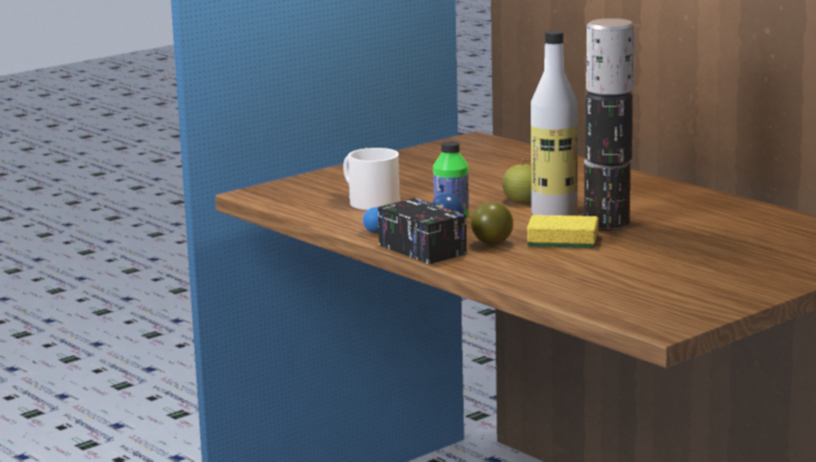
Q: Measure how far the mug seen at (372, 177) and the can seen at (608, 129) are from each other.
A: 0.42 m.
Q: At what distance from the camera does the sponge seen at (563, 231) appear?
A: 2.80 m.
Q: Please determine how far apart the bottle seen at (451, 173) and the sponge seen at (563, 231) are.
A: 0.24 m.
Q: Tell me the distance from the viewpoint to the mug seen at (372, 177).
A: 3.01 m.
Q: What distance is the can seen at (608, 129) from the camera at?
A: 2.82 m.
